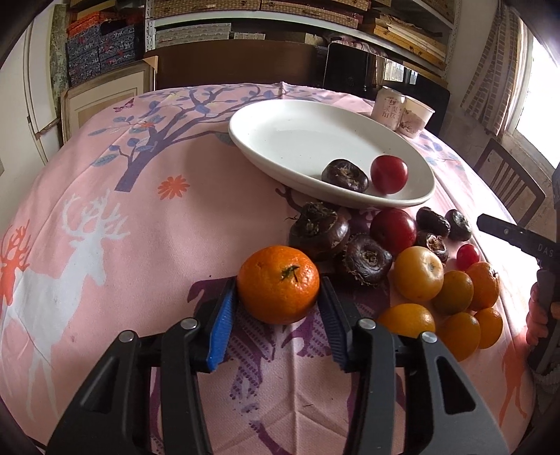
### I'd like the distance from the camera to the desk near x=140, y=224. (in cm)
15.2

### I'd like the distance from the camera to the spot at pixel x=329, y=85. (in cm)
89.5

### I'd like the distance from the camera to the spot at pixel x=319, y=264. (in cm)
14.7

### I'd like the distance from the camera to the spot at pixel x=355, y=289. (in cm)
13.9

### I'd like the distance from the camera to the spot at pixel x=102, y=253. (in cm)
12.8

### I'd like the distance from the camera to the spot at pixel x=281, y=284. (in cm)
9.8

